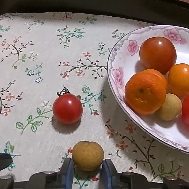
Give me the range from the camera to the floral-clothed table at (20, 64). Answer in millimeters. about 245 mm
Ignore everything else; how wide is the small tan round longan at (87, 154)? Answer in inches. about 0.9 in
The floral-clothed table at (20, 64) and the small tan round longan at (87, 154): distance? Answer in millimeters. about 165 mm
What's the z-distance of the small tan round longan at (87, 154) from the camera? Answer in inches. about 5.6 in
